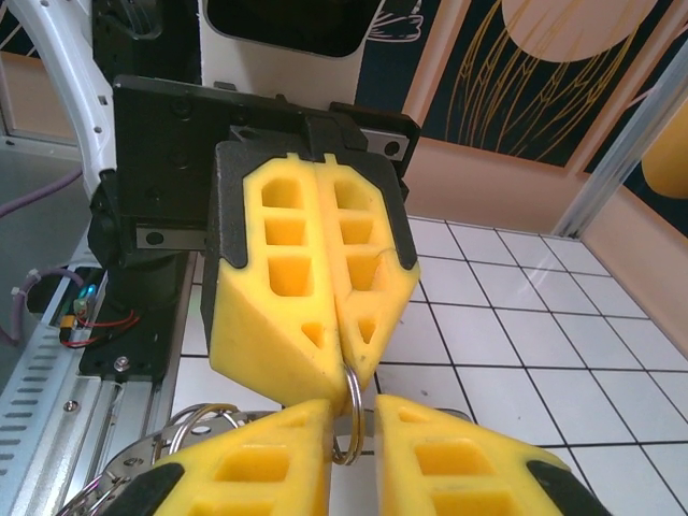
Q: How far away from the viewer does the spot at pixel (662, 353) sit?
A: 24.3in
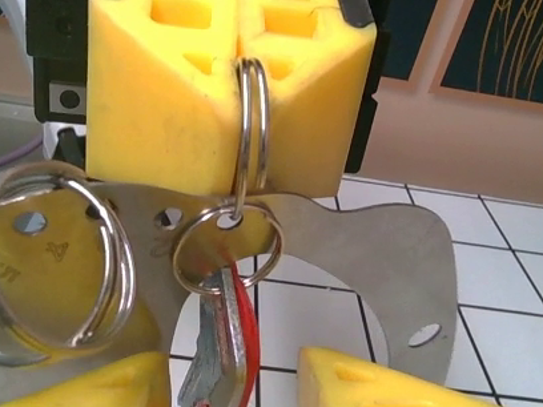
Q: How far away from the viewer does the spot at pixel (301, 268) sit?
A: 21.0in
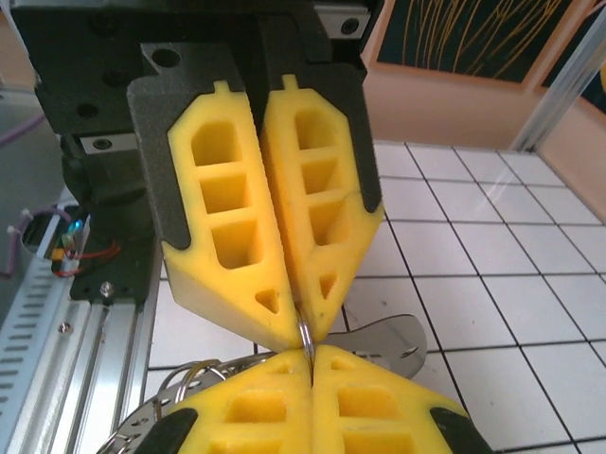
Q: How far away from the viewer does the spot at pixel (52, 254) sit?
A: 15.2in
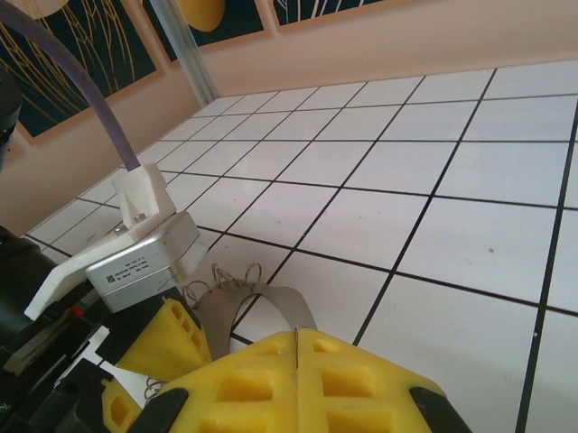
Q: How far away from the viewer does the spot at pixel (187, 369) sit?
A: 8.9in
